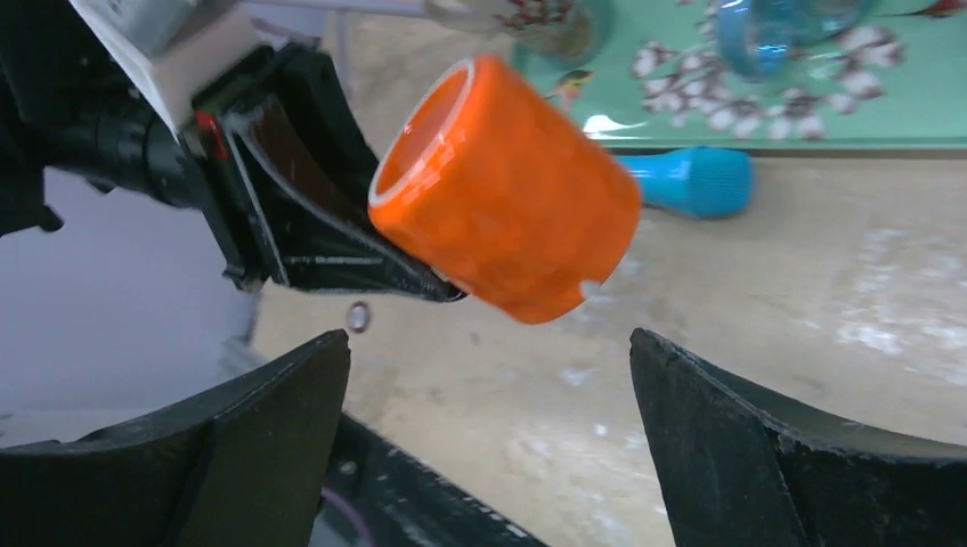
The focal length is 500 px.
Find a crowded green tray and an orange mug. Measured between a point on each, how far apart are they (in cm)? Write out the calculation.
Crowded green tray: at (868, 91), depth ≈ 30.5 cm
Orange mug: at (505, 199), depth ≈ 18.2 cm
Difference in the image plane ≈ 24.6 cm
Depth difference = 30.5 - 18.2 = 12.3 cm
Distance = √(difference in the image plane² + depth difference²) = √(24.6² + 12.3²) = 27.5 cm
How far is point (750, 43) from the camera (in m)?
0.278
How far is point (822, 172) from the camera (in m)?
0.318
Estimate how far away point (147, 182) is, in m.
0.221
